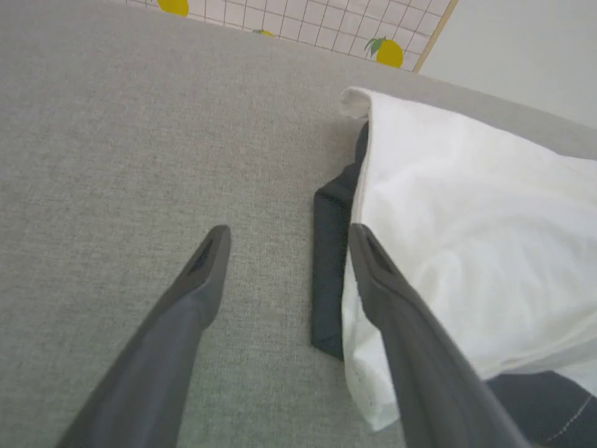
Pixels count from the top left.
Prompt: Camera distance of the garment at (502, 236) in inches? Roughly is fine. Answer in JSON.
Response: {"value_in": 7}

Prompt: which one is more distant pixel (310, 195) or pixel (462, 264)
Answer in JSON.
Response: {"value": "pixel (310, 195)"}

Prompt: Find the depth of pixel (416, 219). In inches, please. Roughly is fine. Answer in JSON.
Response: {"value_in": 7}

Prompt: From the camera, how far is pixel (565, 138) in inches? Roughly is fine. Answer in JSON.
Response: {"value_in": 15}

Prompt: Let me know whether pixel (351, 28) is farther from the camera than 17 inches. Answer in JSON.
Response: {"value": true}

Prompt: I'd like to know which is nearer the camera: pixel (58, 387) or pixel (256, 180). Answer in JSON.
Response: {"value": "pixel (58, 387)"}

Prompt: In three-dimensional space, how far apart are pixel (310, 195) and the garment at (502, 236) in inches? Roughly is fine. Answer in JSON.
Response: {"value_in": 5}

